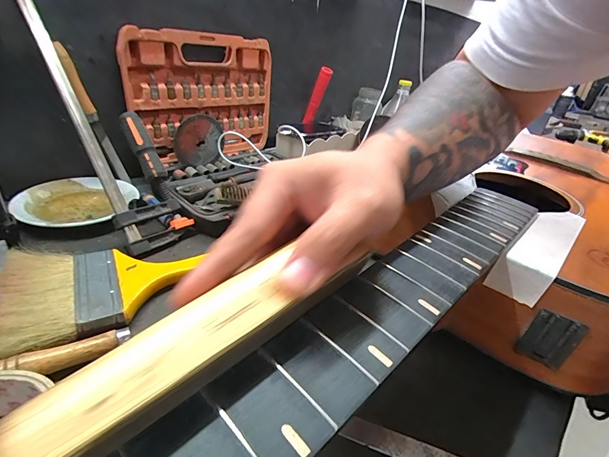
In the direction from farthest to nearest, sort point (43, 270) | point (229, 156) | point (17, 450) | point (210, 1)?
point (229, 156)
point (210, 1)
point (43, 270)
point (17, 450)

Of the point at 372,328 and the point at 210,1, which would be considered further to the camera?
the point at 210,1

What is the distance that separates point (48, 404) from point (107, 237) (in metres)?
0.333

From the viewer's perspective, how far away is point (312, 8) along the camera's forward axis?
23.81 inches

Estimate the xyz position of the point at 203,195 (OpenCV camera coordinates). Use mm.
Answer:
(-148, -48, 477)

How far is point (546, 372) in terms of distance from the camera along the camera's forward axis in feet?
0.860

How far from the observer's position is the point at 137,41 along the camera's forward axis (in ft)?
1.395

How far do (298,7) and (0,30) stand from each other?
438 millimetres

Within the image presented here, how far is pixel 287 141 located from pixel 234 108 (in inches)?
4.40

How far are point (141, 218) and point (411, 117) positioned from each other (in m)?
0.307

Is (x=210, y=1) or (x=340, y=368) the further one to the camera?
(x=210, y=1)

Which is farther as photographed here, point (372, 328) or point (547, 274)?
point (547, 274)

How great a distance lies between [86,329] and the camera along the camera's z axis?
0.262 meters

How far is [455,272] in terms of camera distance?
215 millimetres

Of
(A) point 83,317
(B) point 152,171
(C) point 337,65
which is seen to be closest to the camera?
(A) point 83,317

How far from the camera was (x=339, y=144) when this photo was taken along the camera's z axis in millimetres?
696

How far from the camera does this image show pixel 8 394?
20.6cm

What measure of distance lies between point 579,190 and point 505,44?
0.734 ft

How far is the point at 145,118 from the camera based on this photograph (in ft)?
1.579

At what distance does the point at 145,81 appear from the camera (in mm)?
468

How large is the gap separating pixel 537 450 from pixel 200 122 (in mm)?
550

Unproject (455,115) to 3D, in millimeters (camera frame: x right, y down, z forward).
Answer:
(126, -95, 273)

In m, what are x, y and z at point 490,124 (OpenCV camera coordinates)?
(0.165, -0.092, 0.288)
